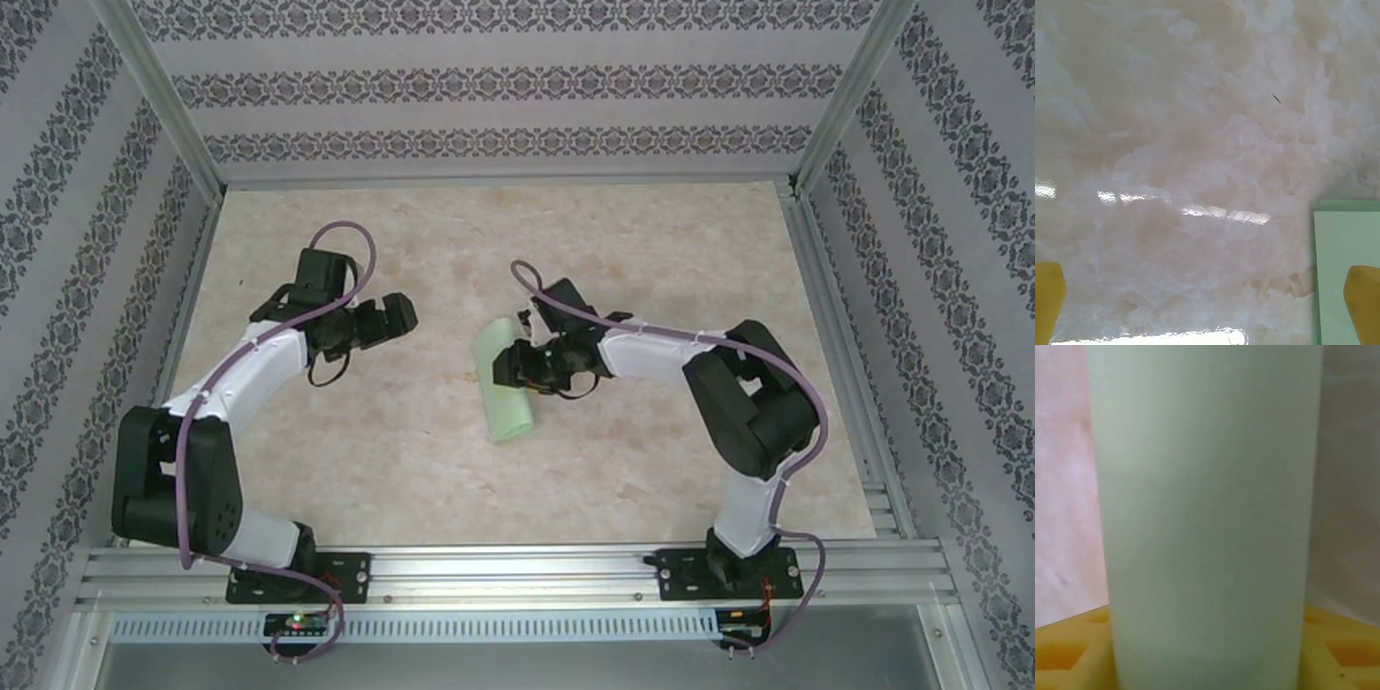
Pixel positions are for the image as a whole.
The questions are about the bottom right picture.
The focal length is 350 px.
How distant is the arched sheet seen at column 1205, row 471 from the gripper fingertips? roughly 5.5 centimeters
